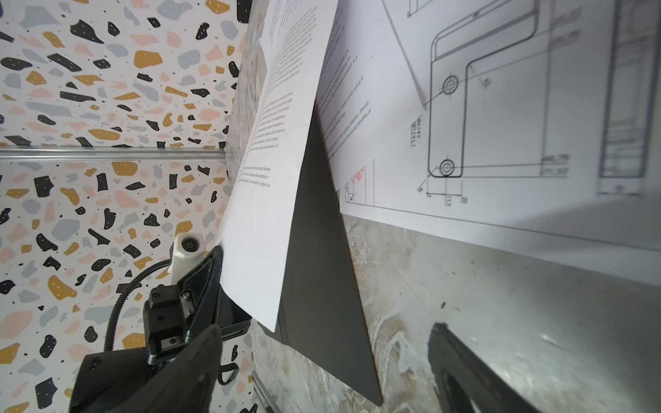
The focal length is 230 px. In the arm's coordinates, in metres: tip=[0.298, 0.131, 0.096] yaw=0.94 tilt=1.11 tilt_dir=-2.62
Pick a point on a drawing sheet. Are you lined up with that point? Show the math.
Drawing sheet: pixel (524, 167)
Where the gripper would land if it went straight down: (446, 290)
Error right in the image ~ 0.033 m
Error up in the image ~ 0.064 m
Image right, in the arm's axes = (cos(yaw), sin(yaw)) = (cos(0.94), sin(0.94)) = (0.590, 0.808)
Image up, in the arm's axes = (-sin(yaw), cos(yaw)) = (-0.808, 0.590)
Move = error right * image right + error up * image up = 0.033 * (0.590, 0.808) + 0.064 * (-0.808, 0.590) = (-0.032, 0.064) m
New position = tip + move = (0.298, 0.131) + (-0.032, 0.064) = (0.266, 0.195) m
Distance to move = sqrt((-0.032)**2 + 0.064**2) = 0.072 m
Lined up (within 0.02 m)? 0.072 >= 0.02, so no
